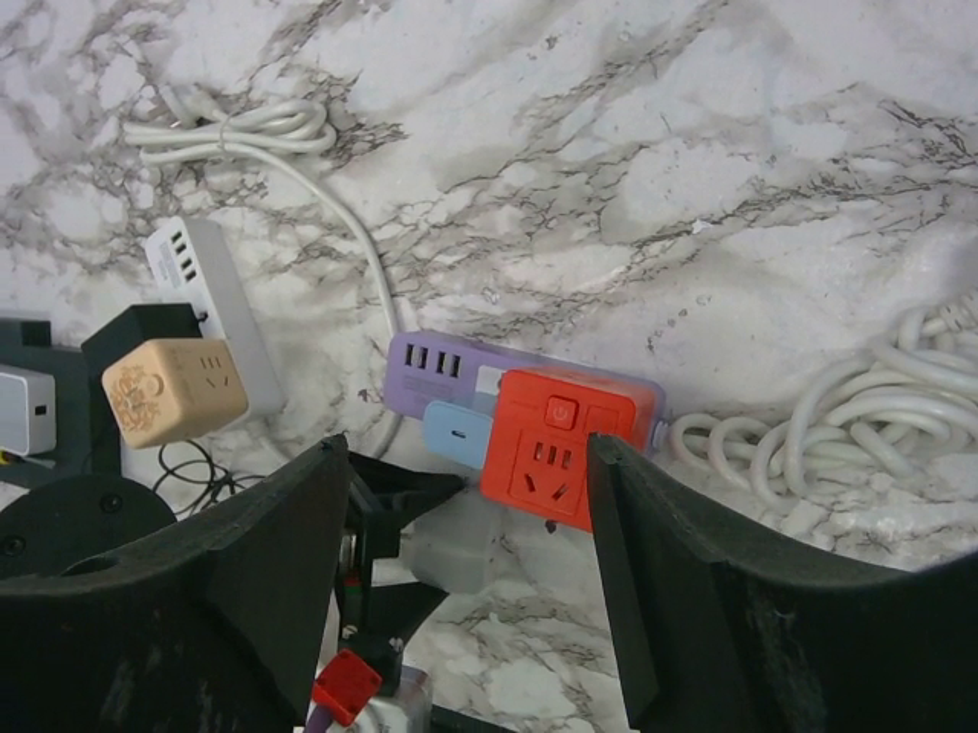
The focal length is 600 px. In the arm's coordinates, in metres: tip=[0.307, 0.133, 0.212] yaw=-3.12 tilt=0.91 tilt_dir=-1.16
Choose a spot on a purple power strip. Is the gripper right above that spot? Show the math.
Purple power strip: at (433, 367)
Spot straight below the gripper: (596, 406)
Gap right in the picture: about -0.115 m
Gap up in the picture: about 0.013 m
Picture right, in the arm's axes = (cos(yaw), sin(yaw)) = (cos(-3.12), sin(-3.12)) = (-1.000, -0.022)
Picture up, in the arm's axes = (-sin(yaw), cos(yaw)) = (0.022, -1.000)
Move = gap right * picture right + gap up * picture up = -0.115 * (-1.000, -0.022) + 0.013 * (0.022, -1.000) = (0.115, -0.010) m
Goal = tip + move = (0.307, 0.133) + (0.115, -0.010) = (0.422, 0.123) m
Length of the move = sqrt(0.115^2 + (-0.010)^2) = 0.115 m
Lined up (within 0.02 m)? 0.115 >= 0.02, so no
